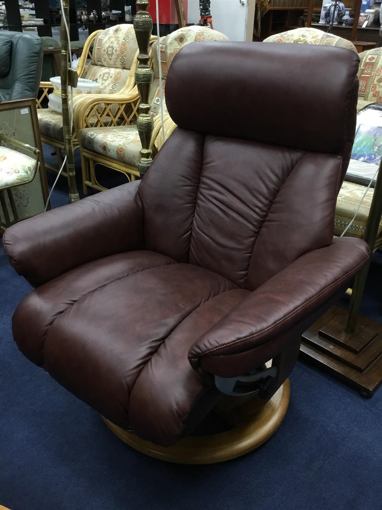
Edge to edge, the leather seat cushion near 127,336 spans 1.8 ft.
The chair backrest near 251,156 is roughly 1.7 ft across.
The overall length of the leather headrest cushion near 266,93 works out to 1.6 ft.
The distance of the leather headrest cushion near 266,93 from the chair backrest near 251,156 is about 0.6 ft.
